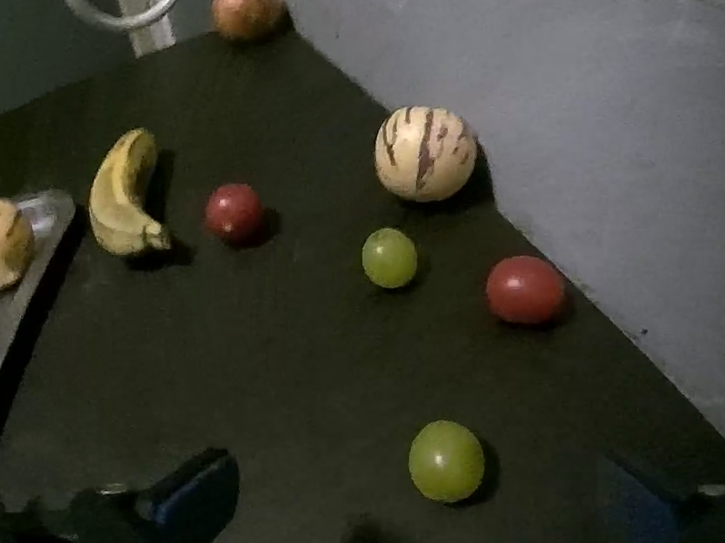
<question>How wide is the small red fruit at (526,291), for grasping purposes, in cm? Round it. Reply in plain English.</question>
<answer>The breadth of the small red fruit at (526,291) is about 3 centimeters.</answer>
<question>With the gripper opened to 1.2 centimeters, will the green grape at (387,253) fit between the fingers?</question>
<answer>No.</answer>
